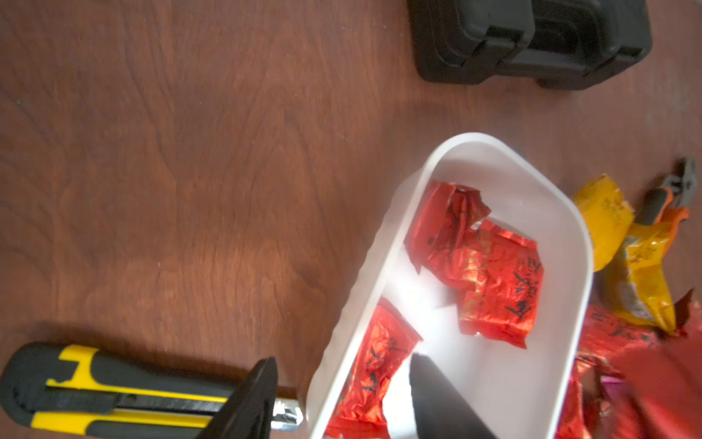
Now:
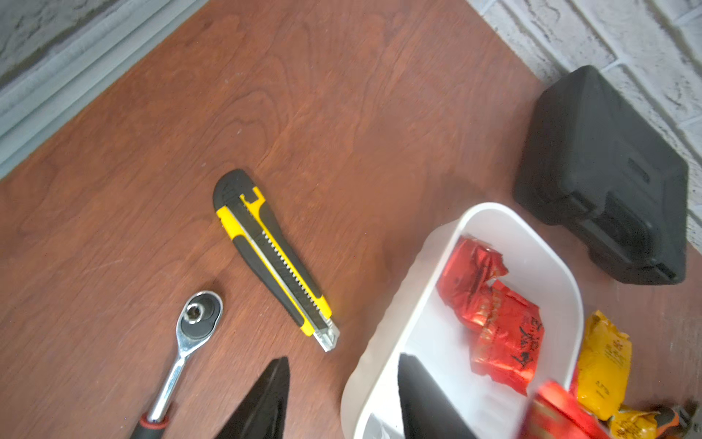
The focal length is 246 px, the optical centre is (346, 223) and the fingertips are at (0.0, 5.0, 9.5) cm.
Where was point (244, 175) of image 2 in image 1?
[36, 349]
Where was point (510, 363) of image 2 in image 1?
[505, 316]
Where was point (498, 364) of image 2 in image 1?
[490, 319]
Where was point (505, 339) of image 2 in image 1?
[497, 289]
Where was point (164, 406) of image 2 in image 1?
out of view
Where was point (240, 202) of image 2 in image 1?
[54, 390]
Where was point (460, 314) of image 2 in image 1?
[443, 276]
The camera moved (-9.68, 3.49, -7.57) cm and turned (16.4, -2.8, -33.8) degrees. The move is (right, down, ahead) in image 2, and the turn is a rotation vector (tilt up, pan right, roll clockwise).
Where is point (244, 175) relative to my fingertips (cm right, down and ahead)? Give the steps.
In image 1: (36, 349)
Lens distortion: small
With the camera's turn undone = (36, 349) rotated by (-16.4, 2.8, 33.8) degrees = (6, 224)
Parallax in x = 6 - 244 = -238 px
Pixels from centre = 6 - 346 = -340 px
Depth = (focal length × move right - pixels from centre × move ahead) / parallax = (246 × (-9.68) - (-340) × (-7.57)) / (-238) = (-2381.28 - 2573.8) / (-238) = -4955.08 / (-238) = 20.8 cm
Right of the camera ≈ -8.6 cm
Down from the camera ≈ -3.8 cm
From the fingertips = (right, down, depth) - fingertips = (-8.6, -3.8, 20.8) - (0.0, 5.0, 9.5) = (-8.6, -8.8, 11.3) cm
Between the fingers? no
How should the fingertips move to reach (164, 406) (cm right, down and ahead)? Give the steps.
In image 1: out of view, so can't triangulate
Depth by eye ≈ 17.3 cm
Right of the camera ≈ -12.9 cm
Down from the camera ≈ 12.1 cm
From the fingertips = (right, down, depth) - fingertips = (-12.9, 12.1, 17.3) - (0.0, 5.0, 9.5) = (-12.9, 7.1, 7.8) cm
Between the fingers? no
